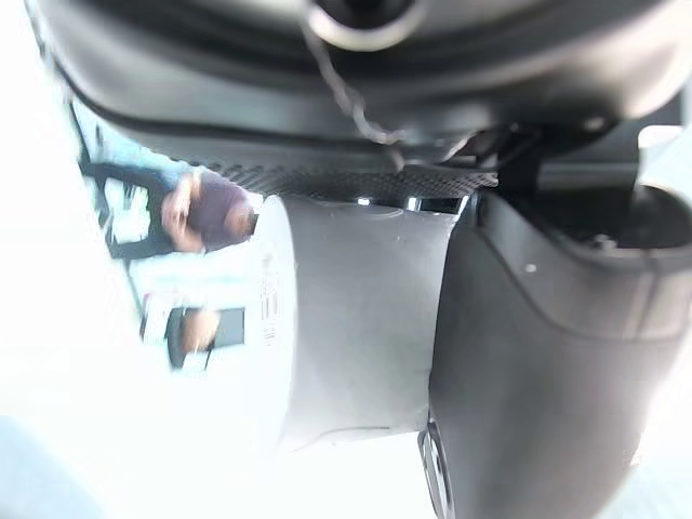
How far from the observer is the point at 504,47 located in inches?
1.47

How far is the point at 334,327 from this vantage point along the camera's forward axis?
6.7 cm

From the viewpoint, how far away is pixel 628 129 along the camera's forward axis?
4.5 cm

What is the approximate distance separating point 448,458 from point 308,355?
37 mm

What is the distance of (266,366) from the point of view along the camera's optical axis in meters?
0.076

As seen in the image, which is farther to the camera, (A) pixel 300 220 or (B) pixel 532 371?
(A) pixel 300 220

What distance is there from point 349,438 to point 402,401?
0.045ft

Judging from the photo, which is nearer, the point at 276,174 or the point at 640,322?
the point at 640,322

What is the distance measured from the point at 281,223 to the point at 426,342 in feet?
0.142

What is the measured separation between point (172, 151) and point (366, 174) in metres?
0.037

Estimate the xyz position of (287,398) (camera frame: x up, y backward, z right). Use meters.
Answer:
(-0.026, -0.068, -0.016)

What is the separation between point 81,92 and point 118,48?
0.050 ft

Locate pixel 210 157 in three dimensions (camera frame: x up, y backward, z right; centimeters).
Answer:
(2.2, -6.1, -2.8)

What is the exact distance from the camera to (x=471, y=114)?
0.046 meters

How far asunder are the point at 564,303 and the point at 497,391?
0.020m

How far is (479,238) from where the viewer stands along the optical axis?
0.181 ft

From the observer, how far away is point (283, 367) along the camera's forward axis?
69 mm

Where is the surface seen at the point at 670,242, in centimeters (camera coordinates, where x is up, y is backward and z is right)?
(0.5, -4.5, 4.3)

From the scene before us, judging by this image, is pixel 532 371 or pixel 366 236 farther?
pixel 366 236

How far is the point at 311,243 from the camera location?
7.1 centimetres

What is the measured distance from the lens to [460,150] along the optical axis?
2.26 inches
